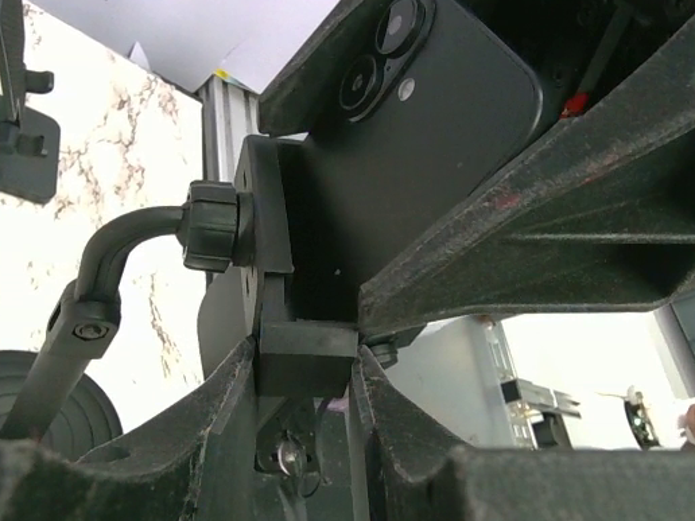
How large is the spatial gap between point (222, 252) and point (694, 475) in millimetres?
132

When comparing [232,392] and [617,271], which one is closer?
[232,392]

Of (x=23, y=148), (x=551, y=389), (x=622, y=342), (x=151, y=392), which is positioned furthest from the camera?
(x=622, y=342)

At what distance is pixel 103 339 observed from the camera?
6.61 inches

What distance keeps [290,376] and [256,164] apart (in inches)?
2.91

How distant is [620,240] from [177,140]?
0.429 metres

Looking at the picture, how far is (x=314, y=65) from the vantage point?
0.155 m

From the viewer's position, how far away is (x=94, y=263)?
0.500ft

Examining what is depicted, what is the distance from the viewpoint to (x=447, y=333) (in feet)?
2.429

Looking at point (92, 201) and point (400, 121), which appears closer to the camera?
point (400, 121)

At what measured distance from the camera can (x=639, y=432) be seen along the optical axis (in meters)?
0.944

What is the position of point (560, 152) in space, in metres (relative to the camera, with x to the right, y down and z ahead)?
(0.040, -0.020, 0.101)

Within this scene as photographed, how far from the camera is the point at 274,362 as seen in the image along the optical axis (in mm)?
122

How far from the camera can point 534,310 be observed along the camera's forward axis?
0.427ft

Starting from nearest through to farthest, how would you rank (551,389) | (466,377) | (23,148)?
1. (23,148)
2. (466,377)
3. (551,389)

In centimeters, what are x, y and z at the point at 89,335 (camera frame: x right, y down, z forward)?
(-8.3, 2.4, 16.5)

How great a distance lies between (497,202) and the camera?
105 millimetres

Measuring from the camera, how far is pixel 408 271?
0.365 ft

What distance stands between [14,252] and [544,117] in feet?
1.051

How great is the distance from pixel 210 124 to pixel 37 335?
0.969 ft

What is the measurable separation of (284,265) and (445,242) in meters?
0.048

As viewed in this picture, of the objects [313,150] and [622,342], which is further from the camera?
[622,342]

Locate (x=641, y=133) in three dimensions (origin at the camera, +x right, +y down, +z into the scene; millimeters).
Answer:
(51, -22, 95)
